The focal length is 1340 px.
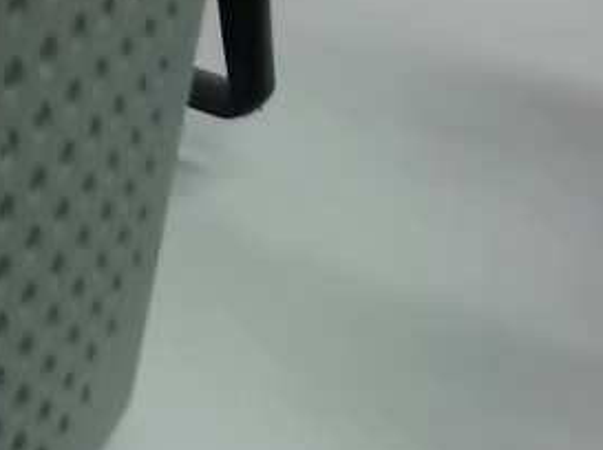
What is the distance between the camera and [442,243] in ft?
1.334

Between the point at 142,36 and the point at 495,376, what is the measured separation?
16.4 centimetres

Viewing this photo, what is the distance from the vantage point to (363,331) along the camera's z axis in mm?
358

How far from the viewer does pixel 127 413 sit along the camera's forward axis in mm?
311

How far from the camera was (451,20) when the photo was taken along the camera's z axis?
1.861 feet

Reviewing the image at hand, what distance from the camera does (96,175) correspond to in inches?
8.70

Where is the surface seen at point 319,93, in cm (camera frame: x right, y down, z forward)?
(0.6, -4.6, 48.6)

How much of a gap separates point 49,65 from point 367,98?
30.8 centimetres

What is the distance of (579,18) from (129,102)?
0.397 meters

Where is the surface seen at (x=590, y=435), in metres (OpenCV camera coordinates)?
(0.070, 0.052, 0.336)

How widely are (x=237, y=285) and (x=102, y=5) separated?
0.176 m

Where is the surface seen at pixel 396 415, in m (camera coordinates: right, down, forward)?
(0.023, 0.046, 0.329)

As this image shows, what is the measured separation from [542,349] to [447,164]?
103 mm

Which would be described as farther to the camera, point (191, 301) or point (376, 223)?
point (376, 223)

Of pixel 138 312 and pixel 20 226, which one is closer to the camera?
pixel 20 226

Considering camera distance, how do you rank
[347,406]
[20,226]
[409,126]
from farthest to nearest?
[409,126]
[347,406]
[20,226]

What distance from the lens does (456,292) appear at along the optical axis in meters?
0.384

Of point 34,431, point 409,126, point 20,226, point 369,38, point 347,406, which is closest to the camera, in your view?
point 20,226

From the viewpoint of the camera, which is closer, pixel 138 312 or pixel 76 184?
pixel 76 184

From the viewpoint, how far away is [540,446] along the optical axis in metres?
0.328

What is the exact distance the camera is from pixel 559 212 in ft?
1.429

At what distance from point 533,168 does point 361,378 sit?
0.476 ft

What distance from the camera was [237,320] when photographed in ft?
1.160
